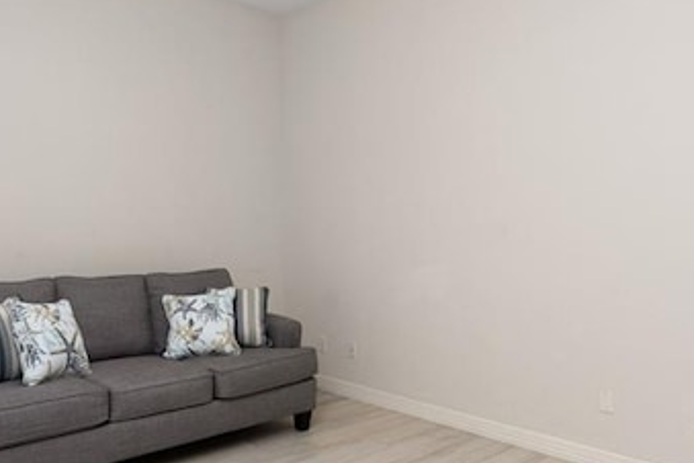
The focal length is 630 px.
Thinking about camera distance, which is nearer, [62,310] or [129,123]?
[62,310]

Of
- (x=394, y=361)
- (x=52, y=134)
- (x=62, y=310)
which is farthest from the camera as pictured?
(x=394, y=361)

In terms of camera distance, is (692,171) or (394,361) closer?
(692,171)

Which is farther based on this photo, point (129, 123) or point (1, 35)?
point (129, 123)

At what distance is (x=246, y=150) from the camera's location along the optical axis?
475 centimetres

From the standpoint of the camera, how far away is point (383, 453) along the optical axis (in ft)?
11.2

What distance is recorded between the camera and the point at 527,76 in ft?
11.8

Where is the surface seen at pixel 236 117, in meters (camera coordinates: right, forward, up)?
(-0.85, 4.68, 0.85)

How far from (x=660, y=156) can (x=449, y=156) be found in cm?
115

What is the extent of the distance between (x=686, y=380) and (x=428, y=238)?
4.99ft

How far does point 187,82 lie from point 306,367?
2151mm

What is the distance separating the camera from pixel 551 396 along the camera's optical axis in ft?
11.5

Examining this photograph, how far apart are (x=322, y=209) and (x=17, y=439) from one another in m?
2.74

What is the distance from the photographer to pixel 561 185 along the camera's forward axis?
11.3 feet

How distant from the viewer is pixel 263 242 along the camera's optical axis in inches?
192

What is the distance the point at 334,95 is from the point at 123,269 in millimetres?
1944

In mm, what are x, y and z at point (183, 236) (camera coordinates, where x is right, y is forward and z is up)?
(-1160, 4313, -35)

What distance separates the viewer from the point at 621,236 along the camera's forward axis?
3251 mm

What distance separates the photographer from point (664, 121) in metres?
3.11

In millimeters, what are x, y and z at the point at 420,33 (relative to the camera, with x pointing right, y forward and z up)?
(436, 4062, 1236)

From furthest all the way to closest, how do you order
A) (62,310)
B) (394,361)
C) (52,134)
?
1. (394,361)
2. (52,134)
3. (62,310)

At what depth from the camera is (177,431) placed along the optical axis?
3004mm

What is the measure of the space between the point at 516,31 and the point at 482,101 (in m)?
0.41
